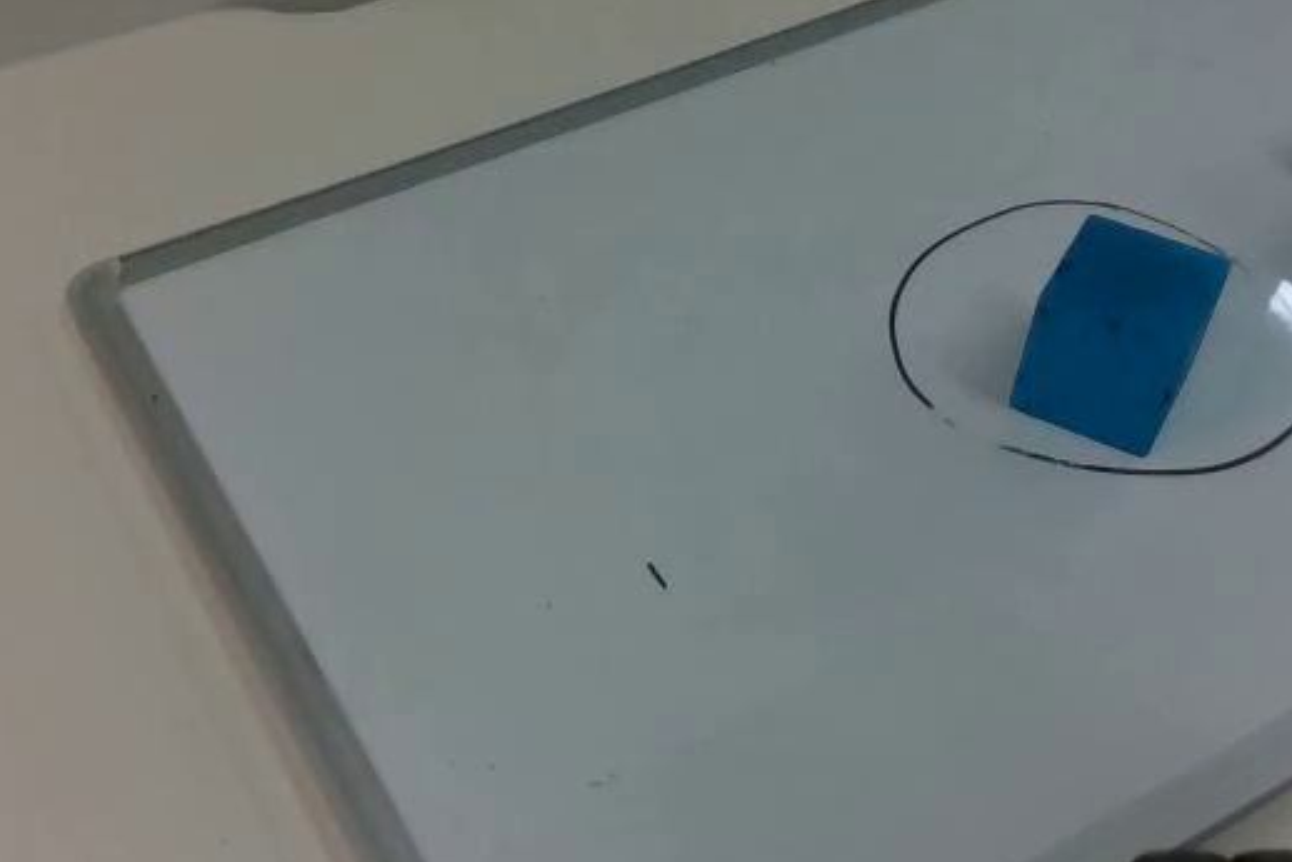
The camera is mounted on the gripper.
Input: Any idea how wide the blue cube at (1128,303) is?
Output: Maybe 4.9 cm.
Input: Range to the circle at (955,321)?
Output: Depth: 55.6 cm.
